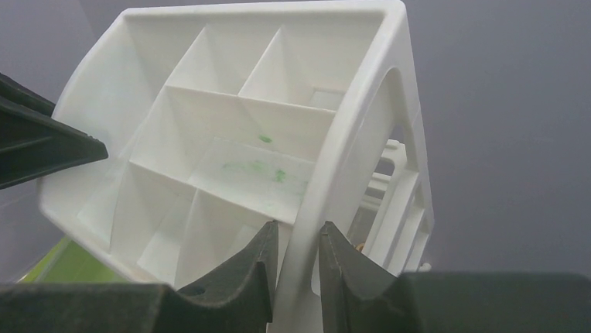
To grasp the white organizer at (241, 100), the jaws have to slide left.
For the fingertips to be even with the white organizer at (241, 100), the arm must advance 0.092 meters.
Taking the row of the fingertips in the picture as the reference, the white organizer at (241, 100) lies above it.
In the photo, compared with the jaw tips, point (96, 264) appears lower.
